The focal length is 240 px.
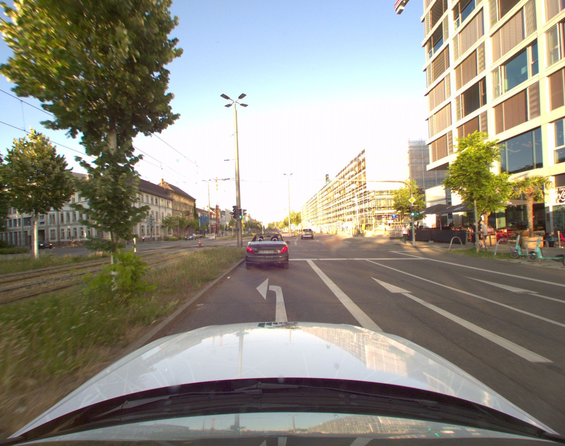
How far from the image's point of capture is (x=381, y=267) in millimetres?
9743

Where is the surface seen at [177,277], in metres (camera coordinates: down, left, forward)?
(1.45, 2.85, 6.48)

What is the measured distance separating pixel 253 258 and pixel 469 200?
43.9ft

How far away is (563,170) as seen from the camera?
675 inches

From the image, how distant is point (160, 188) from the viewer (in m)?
72.2

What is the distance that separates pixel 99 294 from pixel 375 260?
10.9 meters

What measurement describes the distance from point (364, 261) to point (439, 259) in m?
3.95

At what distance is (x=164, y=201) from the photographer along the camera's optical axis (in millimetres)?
68164

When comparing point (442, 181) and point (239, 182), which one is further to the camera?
point (239, 182)

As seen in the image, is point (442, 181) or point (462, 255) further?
point (442, 181)

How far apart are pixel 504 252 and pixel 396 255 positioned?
5.07m

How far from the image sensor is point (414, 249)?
1710 centimetres

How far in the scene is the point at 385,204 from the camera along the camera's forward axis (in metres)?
60.6

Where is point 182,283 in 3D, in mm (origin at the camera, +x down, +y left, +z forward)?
(1663, 2796, 6642)

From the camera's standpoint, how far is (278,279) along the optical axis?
7.35 metres

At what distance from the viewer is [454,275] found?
7835mm

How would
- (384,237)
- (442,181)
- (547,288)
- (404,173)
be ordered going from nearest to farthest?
1. (547,288)
2. (442,181)
3. (384,237)
4. (404,173)

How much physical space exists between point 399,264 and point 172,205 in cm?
7393

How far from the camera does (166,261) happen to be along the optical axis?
11.6 meters

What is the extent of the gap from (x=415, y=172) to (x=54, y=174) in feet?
214

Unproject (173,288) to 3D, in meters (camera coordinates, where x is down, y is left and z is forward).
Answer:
(1.53, 2.57, 5.61)

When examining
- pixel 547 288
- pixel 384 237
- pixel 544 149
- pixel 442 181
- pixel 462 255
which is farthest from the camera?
pixel 384 237

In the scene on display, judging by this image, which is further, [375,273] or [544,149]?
[544,149]
